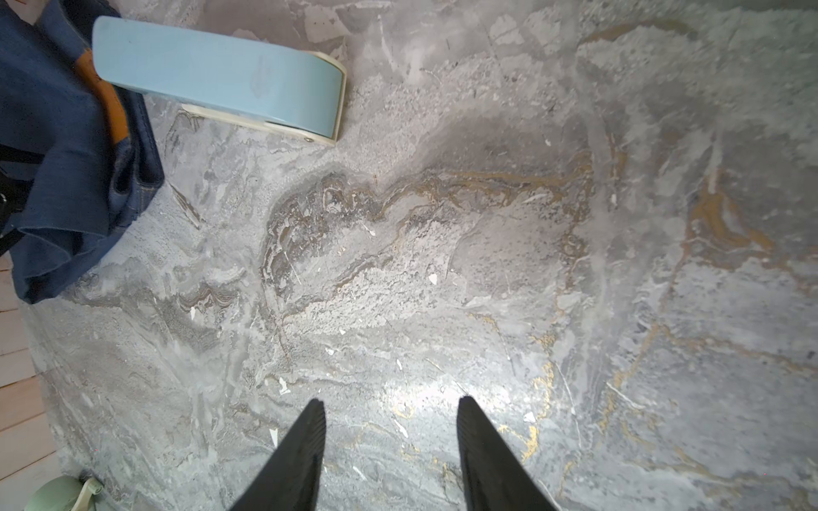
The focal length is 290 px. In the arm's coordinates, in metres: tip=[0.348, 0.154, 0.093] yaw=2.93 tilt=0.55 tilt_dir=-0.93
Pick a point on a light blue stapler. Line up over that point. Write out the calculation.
Light blue stapler: pixel (254, 84)
Spot straight below the gripper: (454, 330)
Gap right in the picture ≈ -0.091 m
Gap up in the picture ≈ 0.124 m
Picture right, in the arm's axes = (cos(yaw), sin(yaw)) = (cos(2.93), sin(2.93)) = (-0.978, 0.210)
Picture up, in the arm's axes = (-sin(yaw), cos(yaw)) = (-0.210, -0.978)
Move = gap right × picture right + gap up × picture up = -0.091 × (-0.978, 0.210) + 0.124 × (-0.210, -0.978) = (0.063, -0.140) m
Goal = tip + move = (0.348, 0.154) + (0.063, -0.140) = (0.411, 0.014) m
Distance to move = √(0.063² + (-0.140)²) = 0.154 m
Already lined up (within 0.02 m)? 0.154 ≥ 0.02, so no
